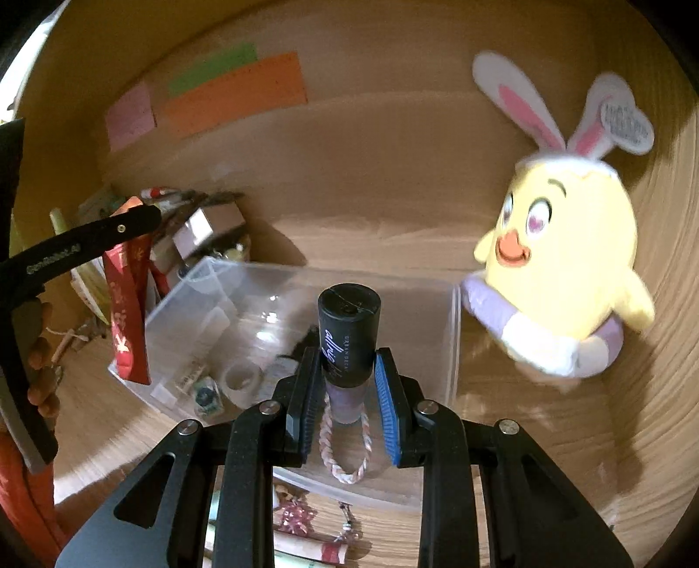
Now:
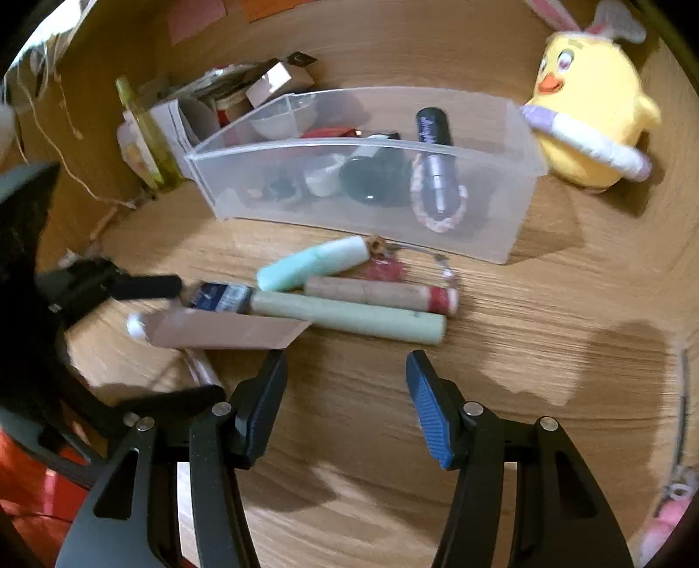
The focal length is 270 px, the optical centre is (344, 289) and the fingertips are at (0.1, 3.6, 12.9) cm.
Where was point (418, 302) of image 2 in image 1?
[314, 557]
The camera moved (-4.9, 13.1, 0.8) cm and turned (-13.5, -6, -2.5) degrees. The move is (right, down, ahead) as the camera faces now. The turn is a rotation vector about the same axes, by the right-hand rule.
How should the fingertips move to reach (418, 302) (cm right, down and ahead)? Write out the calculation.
In image 1: (314, 557)
Lens distortion: too large to triangulate
Estimated depth: about 13.2 cm
Right of the camera = (x - centre x) * depth / focal length = (418 - 344) * 13.2 / 270 = 3.6 cm
Down from the camera = (y - centre y) * depth / focal length = (302 - 289) * 13.2 / 270 = 0.6 cm
From the fingertips = (right, down, depth) - fingertips = (3.6, 0.6, 13.2) - (0.1, 3.6, 12.9) = (3.5, -3.0, 0.3) cm
Between the fingers? no
